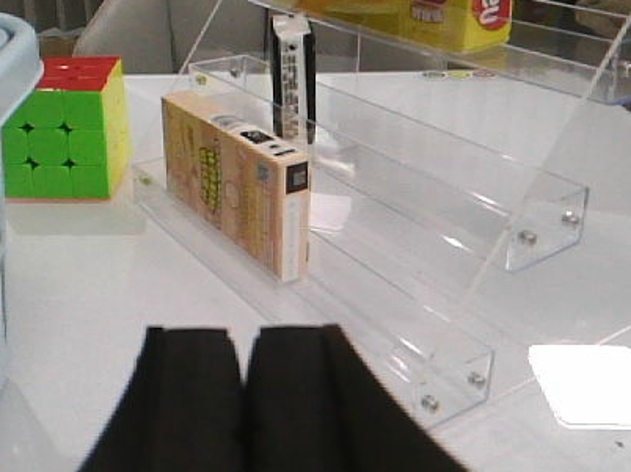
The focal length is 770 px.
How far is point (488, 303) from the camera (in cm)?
47.4
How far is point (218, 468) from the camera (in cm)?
8.1
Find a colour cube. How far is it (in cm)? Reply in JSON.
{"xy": [66, 140], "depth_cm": 58.6}
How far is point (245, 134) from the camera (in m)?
0.493
